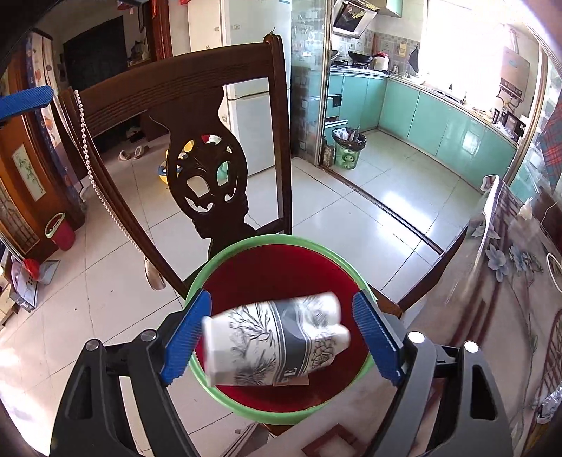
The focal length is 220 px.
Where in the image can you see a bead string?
(84, 141)

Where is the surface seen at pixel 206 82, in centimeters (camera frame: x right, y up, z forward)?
(-13.0, 26.7, 28.6)

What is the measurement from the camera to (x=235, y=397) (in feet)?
0.59

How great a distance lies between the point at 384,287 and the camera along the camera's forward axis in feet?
3.25

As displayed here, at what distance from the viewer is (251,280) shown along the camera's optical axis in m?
0.36

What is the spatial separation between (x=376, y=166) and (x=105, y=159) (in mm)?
3292

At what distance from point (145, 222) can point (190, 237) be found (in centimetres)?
43.6

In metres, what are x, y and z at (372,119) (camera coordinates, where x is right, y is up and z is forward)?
(1.091, 1.410, 2.149)

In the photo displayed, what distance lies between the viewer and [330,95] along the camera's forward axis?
154.3cm

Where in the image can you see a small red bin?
(61, 232)

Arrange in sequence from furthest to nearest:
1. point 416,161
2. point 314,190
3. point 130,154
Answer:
point 130,154
point 416,161
point 314,190

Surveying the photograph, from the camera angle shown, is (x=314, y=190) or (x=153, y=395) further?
(x=314, y=190)

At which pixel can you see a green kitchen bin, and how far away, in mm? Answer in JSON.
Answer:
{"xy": [348, 147], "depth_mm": 1500}

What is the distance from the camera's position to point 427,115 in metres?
1.71

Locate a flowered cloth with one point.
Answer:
(509, 281)

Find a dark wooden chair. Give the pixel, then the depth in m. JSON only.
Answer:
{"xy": [204, 175], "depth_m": 0.379}

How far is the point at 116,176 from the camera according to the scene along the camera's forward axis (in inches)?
68.47

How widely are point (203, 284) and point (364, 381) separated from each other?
0.22 metres

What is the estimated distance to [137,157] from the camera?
6.408 ft

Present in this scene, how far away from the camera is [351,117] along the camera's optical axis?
6.244 ft

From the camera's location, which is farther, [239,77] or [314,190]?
[314,190]

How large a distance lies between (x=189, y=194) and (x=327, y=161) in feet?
4.84
